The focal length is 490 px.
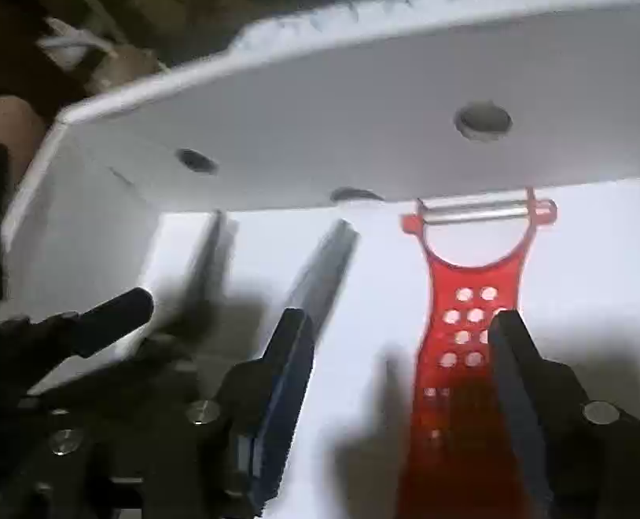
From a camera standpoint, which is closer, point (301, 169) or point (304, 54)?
point (304, 54)

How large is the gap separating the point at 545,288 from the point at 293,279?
0.12m

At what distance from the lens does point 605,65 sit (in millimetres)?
130

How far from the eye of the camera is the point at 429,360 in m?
0.19

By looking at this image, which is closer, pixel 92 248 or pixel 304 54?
pixel 304 54

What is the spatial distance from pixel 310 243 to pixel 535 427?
18.3 cm

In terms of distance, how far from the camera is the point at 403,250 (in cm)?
22.2

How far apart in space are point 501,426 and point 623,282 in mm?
74

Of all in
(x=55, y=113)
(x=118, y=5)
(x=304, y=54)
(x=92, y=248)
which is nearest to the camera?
(x=304, y=54)

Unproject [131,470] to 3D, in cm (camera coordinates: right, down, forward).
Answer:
(-3.4, 3.8, 7.6)

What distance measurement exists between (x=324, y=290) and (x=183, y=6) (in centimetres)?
128.3

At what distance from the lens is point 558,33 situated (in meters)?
0.13

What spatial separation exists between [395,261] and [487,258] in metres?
0.04

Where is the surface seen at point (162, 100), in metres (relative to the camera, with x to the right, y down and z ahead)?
(-0.075, -0.070, 0.208)

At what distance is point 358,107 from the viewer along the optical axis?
0.18m

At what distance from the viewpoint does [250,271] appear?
0.26 meters

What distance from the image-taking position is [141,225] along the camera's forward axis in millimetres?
308

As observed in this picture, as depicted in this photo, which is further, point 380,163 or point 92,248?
point 92,248

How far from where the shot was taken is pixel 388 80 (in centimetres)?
16.5

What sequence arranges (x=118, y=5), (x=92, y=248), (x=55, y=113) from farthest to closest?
(x=118, y=5), (x=55, y=113), (x=92, y=248)

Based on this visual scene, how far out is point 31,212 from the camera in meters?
0.23

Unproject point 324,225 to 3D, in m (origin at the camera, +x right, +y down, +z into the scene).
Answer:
(0.002, -0.017, 0.251)

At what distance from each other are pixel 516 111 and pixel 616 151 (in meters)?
0.05
